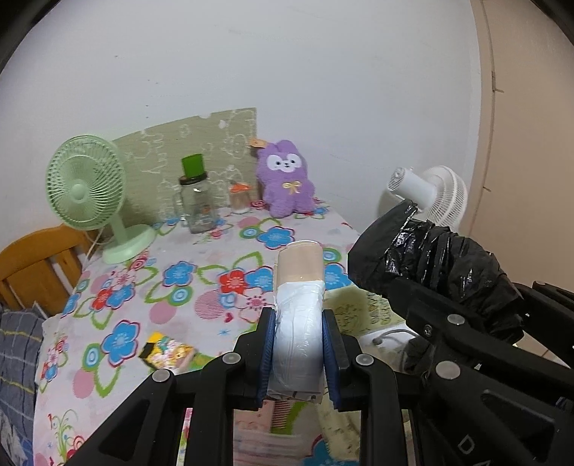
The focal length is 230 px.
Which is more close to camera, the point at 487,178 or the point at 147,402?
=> The point at 147,402.
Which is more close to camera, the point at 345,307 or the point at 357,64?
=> The point at 345,307.
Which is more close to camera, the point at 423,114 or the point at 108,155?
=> The point at 108,155.
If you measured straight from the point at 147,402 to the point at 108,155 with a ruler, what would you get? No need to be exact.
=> 48 centimetres.
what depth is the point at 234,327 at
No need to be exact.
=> 30 centimetres.
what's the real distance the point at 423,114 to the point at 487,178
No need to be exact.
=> 47 centimetres.
